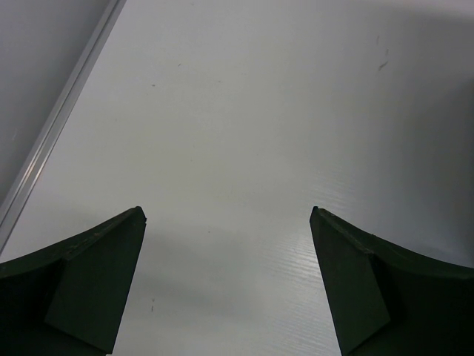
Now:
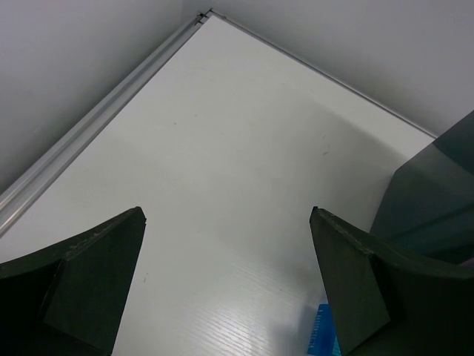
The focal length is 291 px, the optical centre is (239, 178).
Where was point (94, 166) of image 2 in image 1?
[64, 173]
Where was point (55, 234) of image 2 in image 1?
hidden
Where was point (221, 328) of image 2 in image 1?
out of view
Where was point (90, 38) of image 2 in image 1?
out of view
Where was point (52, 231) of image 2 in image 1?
hidden
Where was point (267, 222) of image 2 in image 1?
[305, 196]
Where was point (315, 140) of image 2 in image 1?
[363, 49]
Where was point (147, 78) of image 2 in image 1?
[108, 30]
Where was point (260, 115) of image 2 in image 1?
[272, 35]
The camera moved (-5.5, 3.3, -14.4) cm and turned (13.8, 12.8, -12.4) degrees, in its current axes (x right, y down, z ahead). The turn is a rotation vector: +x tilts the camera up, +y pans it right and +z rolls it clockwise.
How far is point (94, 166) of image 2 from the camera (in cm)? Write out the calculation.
In image 1: (64, 173)
Lens distortion: small
With the camera's turn undone = (64, 173) rotated by (-13.8, -12.8, 12.4) degrees = (-44, 196)
Parallax in x = -44 - 94 = -138 px
Pixels from centre = -44 - 239 = -283 px
Depth = (focal length * move right - pixels from centre * move ahead) / parallax = (291 * (-5.5) - (-283) * (-14.4)) / (-138) = (-1600.5 - 4075.2) / (-138) = -5675.7 / (-138) = 41.1 cm
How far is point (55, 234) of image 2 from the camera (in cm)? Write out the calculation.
In image 1: hidden, so can't triangulate
Estimated depth ≈ 35.7 cm
